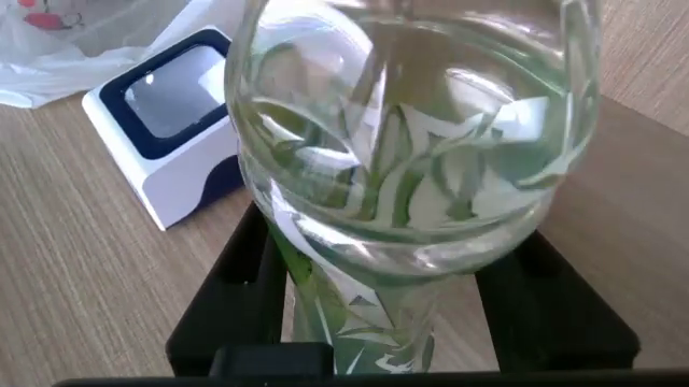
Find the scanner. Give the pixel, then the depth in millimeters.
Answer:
(167, 118), 215 millimeters

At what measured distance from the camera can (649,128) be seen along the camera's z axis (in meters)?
0.274

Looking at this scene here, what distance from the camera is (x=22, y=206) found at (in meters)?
0.240

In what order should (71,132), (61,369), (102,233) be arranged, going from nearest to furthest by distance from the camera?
1. (61,369)
2. (102,233)
3. (71,132)

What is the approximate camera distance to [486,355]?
0.195 m

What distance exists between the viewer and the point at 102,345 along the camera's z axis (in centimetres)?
19.1

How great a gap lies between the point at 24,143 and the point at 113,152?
4.76 inches

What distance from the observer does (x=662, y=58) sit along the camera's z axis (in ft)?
0.796

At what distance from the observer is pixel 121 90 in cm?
22.7

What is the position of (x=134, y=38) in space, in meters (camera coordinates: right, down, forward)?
(-0.220, -0.164, 0.365)

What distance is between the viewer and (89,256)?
220 mm

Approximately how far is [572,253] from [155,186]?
0.853 ft

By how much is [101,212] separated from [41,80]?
0.126 m

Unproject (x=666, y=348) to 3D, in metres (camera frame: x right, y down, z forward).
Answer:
(0.179, 0.086, 0.195)

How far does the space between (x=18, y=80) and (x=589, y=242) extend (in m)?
0.425

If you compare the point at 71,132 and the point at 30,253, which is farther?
the point at 71,132

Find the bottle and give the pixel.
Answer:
(409,184)

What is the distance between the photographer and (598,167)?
257 mm

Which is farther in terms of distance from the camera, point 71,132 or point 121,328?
point 71,132
